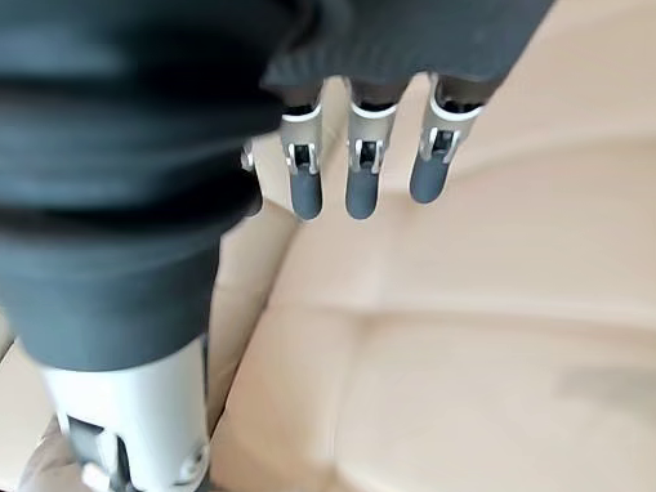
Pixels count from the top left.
### I want the one farther from the camera, point (579, 143) or point (313, 52).
point (579, 143)

### distance camera point (293, 428)
Measure in millimetres. No need to be exact.
490

### the depth at point (481, 65) in millimetres? No need to be exact.
85

